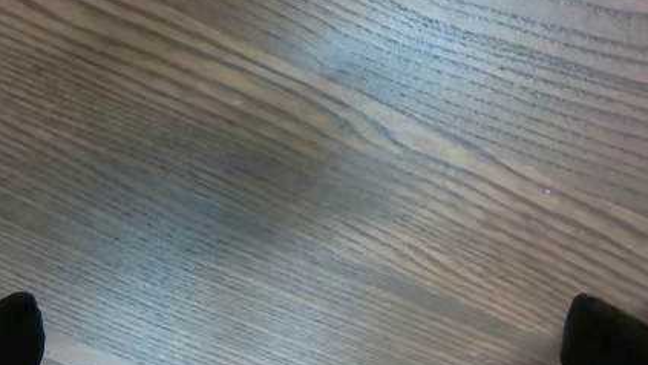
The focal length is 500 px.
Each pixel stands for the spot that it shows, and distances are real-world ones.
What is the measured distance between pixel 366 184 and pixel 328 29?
7.0 centimetres

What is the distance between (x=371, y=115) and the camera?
216 mm

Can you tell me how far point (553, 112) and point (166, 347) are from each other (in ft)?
0.687

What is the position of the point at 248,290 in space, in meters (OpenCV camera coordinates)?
(-0.036, 0.050, 0.236)

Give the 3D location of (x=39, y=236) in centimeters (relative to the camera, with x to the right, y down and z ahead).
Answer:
(-12.9, 2.5, 21.9)

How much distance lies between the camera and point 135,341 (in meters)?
0.239

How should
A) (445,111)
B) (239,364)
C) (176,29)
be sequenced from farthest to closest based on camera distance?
(239,364)
(445,111)
(176,29)

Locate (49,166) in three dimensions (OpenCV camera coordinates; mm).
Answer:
(-120, -7, 210)

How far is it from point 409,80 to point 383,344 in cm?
12.8

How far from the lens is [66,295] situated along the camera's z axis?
0.229 meters

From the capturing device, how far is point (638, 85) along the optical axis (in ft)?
0.730

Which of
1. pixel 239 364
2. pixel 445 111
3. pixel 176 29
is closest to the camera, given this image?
pixel 176 29

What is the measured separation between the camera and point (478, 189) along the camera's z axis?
23.0 cm

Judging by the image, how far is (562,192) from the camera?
23.4 centimetres

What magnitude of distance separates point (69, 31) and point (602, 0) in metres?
0.223

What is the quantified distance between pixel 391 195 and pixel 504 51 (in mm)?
79

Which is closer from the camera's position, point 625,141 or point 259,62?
point 259,62

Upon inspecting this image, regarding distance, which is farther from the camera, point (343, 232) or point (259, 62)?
point (343, 232)

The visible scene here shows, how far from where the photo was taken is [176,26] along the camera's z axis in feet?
0.648

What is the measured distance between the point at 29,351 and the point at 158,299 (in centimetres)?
14.6

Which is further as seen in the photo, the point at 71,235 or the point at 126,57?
the point at 71,235

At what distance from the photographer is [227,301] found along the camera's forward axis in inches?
9.30

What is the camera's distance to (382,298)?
9.55 inches
